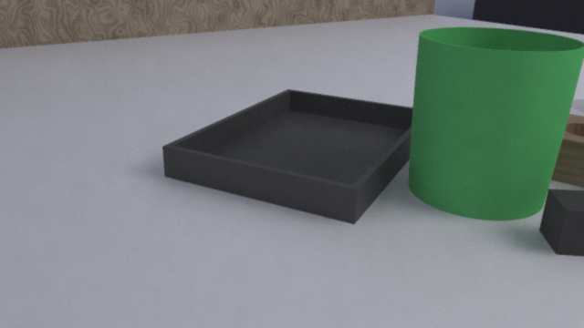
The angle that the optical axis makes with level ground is 22°.
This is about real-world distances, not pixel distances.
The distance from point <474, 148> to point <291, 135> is 174 mm.
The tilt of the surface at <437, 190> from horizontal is 87°.
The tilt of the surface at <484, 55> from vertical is 1°.
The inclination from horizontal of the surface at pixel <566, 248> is 90°.
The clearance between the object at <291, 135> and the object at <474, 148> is 9 mm.
